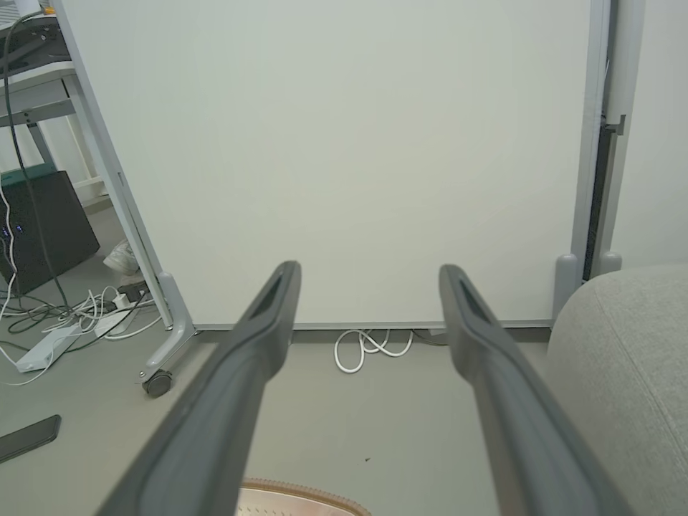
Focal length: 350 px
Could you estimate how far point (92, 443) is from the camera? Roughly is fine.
79cm
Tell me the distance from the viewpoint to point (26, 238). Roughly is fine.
164cm
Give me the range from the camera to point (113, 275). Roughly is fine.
166cm
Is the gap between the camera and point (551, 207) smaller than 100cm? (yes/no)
yes
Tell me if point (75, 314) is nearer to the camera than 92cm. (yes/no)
no
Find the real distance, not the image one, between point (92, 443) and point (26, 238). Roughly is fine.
132cm
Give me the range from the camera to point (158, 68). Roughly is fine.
71cm
